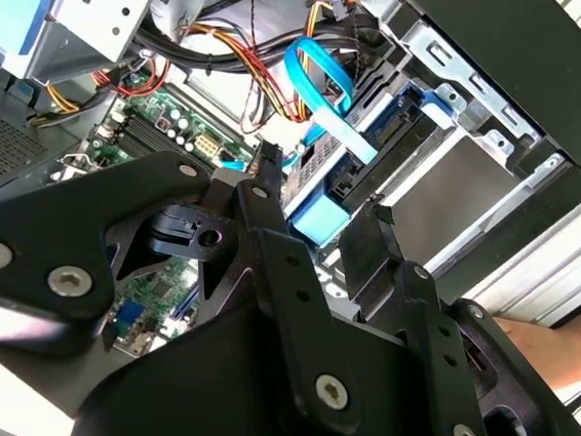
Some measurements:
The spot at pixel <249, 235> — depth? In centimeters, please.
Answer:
Approximately 9.4 centimeters.
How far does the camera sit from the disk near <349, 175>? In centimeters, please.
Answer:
That's 22.5 centimeters.
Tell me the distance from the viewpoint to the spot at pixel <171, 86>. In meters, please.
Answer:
0.355 meters.
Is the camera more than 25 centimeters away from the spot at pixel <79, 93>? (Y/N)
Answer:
Y
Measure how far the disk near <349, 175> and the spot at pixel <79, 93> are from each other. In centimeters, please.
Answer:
approx 27.3 centimeters
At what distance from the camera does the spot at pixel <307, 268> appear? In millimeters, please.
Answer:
Somewhere near 88 millimeters.
